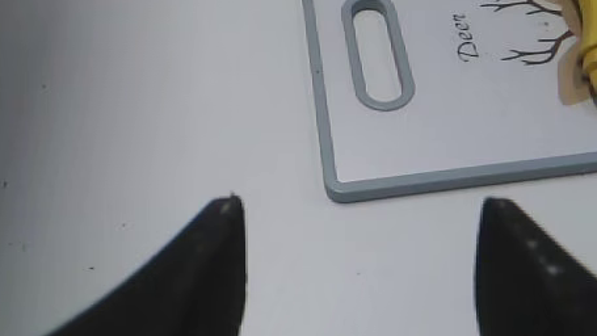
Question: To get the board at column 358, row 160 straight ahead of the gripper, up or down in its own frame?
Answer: down

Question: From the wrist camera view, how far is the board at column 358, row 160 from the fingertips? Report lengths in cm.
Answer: 27.5 cm

